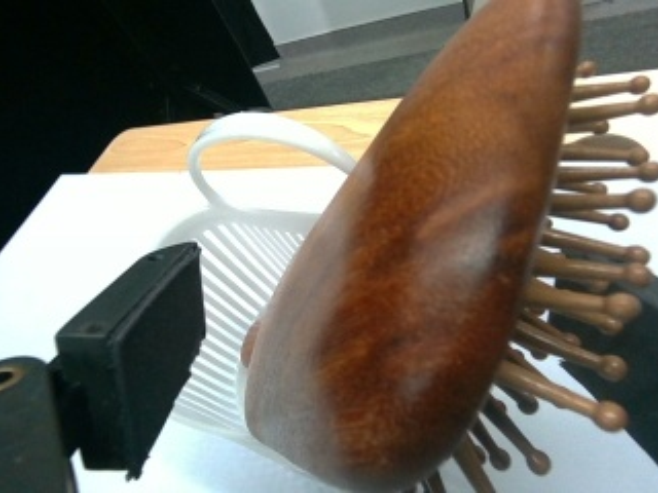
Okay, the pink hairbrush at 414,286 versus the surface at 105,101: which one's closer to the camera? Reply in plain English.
I'd need a view that shows the pink hairbrush, and this one doesn't.
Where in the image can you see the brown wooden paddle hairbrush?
414,268
